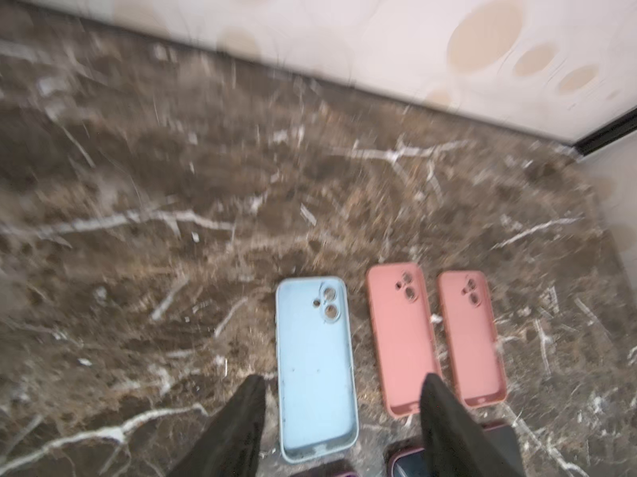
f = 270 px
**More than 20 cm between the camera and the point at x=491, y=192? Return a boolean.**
true

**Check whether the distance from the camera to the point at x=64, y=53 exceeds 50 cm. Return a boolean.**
false

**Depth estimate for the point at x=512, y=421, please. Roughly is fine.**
31 cm

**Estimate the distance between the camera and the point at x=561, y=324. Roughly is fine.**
39 cm

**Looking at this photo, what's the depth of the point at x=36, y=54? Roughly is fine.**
29 cm

